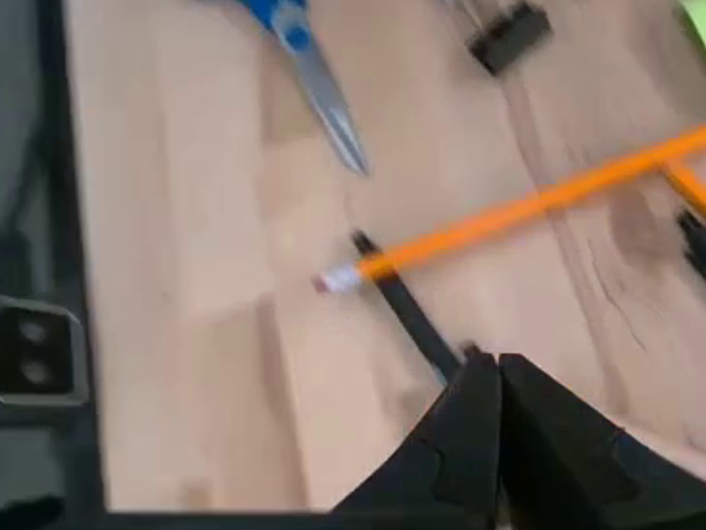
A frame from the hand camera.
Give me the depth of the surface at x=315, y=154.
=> That's 11.5 inches.
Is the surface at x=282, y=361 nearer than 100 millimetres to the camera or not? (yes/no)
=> No
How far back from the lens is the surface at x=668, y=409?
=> The surface at x=668, y=409 sits about 8.3 inches away.
